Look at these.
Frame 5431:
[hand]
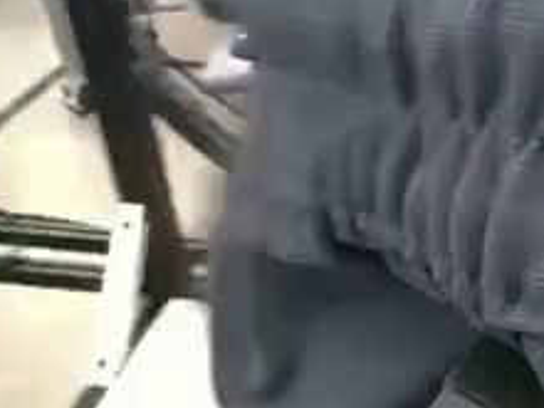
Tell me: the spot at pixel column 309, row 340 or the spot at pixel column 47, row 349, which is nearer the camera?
the spot at pixel column 309, row 340
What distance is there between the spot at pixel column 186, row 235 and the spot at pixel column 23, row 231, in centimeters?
19.0 cm
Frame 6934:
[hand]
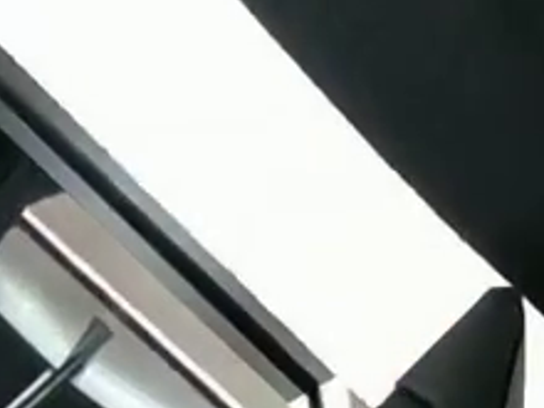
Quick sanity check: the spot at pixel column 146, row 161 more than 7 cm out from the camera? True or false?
true
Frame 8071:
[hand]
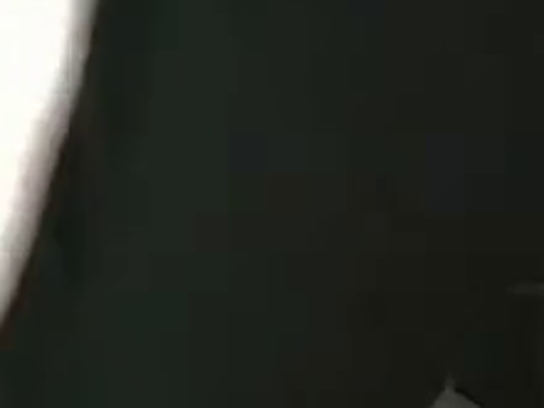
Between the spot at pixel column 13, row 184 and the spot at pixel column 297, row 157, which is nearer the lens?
the spot at pixel column 297, row 157
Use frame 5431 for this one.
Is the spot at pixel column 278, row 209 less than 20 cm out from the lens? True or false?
true
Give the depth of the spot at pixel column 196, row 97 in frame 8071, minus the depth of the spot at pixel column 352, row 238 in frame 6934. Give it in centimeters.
11.7 cm
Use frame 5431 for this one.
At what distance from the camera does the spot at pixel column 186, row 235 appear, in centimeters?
77.7 cm
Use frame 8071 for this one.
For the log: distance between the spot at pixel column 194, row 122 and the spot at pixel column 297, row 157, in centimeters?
4.1 cm
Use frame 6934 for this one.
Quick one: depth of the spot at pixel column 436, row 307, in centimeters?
13.1 cm
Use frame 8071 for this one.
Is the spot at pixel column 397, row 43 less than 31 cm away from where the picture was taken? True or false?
true
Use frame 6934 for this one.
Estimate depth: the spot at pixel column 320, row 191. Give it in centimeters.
13.1 cm
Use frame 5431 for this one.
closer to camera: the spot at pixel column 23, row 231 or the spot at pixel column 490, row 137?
the spot at pixel column 490, row 137
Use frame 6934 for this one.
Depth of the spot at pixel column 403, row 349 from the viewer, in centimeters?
14.0 cm
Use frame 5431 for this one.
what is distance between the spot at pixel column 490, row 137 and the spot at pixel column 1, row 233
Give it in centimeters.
83.9 cm
